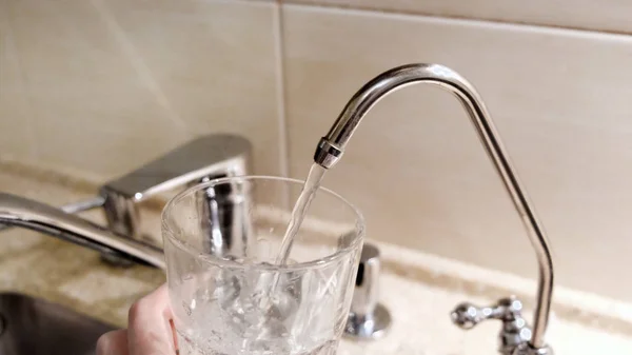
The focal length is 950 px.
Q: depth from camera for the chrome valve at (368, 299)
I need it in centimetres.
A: Roughly 57.6 cm from the viewpoint.
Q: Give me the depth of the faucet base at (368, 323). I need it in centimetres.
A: Maybe 57.9 cm.
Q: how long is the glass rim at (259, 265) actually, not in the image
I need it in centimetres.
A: Approximately 9.2 cm.
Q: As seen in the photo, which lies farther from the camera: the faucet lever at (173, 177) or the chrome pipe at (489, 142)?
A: The faucet lever is further.
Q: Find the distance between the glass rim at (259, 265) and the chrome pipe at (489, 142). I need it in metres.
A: The distance is about 0.141 m.
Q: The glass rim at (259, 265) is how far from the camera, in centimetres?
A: Maybe 42.0 cm.
